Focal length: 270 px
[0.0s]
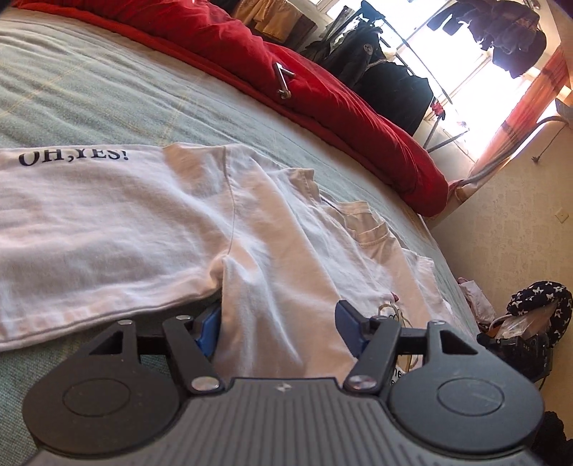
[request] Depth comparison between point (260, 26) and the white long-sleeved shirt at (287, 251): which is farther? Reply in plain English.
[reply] Of point (260, 26) and the white long-sleeved shirt at (287, 251), the more remote from the camera is point (260, 26).
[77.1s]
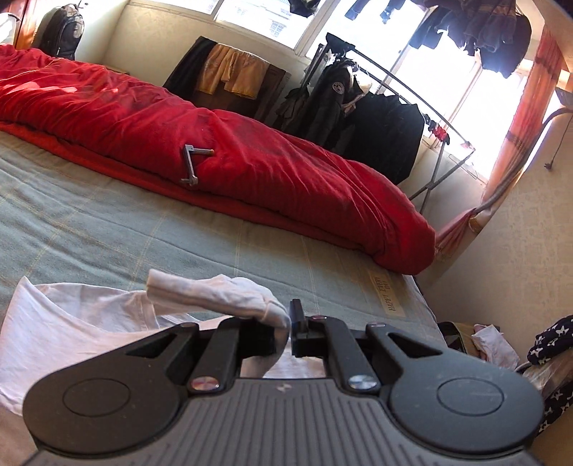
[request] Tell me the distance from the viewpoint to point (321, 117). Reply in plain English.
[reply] Point (321, 117) has a depth from the camera of 119.9 cm.
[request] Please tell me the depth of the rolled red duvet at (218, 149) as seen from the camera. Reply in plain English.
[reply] The camera sees the rolled red duvet at (218, 149) at a depth of 62.9 cm.
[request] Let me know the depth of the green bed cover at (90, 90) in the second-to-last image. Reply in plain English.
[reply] The estimated depth of the green bed cover at (90, 90) in the second-to-last image from the camera is 19.8 cm.
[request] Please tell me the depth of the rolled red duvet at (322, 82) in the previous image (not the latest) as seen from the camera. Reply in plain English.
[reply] The camera sees the rolled red duvet at (322, 82) in the previous image (not the latest) at a depth of 60.7 cm.
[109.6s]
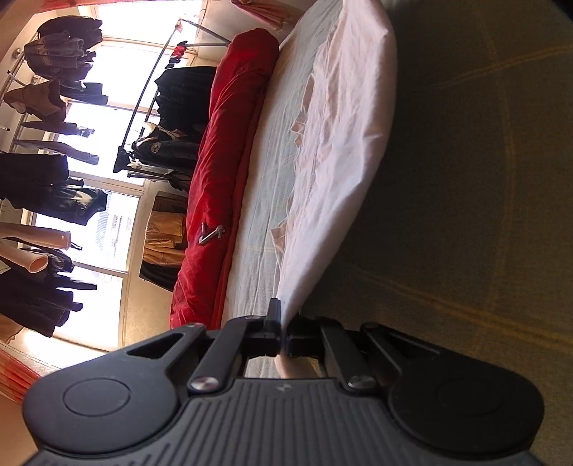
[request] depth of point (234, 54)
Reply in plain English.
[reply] The z-distance from the camera to point (234, 54) is 73.3 cm.
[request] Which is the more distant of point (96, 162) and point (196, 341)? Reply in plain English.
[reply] When point (96, 162) and point (196, 341) are compared by camera distance, the farther is point (96, 162).
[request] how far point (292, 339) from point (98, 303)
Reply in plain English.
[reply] The real-world distance between point (292, 339) and point (98, 303) is approximately 265.0 cm.
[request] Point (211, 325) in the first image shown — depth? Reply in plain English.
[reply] The picture puts point (211, 325) in the first image shown at a depth of 10.7 cm.
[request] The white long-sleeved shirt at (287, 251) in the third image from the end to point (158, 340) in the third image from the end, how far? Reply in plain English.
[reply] A string stretched from the white long-sleeved shirt at (287, 251) in the third image from the end to point (158, 340) in the third image from the end would measure 13.6 cm.
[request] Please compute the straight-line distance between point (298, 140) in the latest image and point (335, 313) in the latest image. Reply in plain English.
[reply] Taking depth into account, point (298, 140) in the latest image and point (335, 313) in the latest image are 25.7 cm apart.
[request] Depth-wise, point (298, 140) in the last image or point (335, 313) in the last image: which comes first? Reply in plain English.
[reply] Comparing point (298, 140) in the last image and point (335, 313) in the last image, the smaller distance from the camera belongs to point (335, 313) in the last image.
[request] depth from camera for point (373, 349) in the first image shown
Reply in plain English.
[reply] Judging by eye, point (373, 349) in the first image shown is 7.5 cm from the camera.
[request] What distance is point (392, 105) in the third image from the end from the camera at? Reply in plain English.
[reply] Seen from the camera, point (392, 105) in the third image from the end lies at a depth of 160.7 cm.
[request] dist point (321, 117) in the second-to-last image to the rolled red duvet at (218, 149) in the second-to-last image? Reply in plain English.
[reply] A string stretched from point (321, 117) in the second-to-last image to the rolled red duvet at (218, 149) in the second-to-last image would measure 76.6 cm.
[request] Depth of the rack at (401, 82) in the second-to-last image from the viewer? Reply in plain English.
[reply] Seen from the camera, the rack at (401, 82) in the second-to-last image lies at a depth of 138.7 cm.
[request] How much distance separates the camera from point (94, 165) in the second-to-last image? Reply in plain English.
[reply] Measured from the camera, point (94, 165) in the second-to-last image is 46.4 cm away.
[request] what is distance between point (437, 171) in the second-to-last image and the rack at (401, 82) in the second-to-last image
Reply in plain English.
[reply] The 3D distance between point (437, 171) in the second-to-last image and the rack at (401, 82) in the second-to-last image comes to 98.5 cm.
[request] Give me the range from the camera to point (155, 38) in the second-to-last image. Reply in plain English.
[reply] Point (155, 38) in the second-to-last image has a depth from the camera of 150.4 cm.
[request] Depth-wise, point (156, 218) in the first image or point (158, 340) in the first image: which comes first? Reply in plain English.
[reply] Looking at point (156, 218) in the first image and point (158, 340) in the first image, the camera sits closer to point (158, 340) in the first image.
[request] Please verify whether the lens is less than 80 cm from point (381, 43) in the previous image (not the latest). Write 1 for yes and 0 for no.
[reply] 0
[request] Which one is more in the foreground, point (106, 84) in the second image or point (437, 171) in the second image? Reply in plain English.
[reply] Between point (106, 84) in the second image and point (437, 171) in the second image, the one closer to the camera is point (106, 84) in the second image.
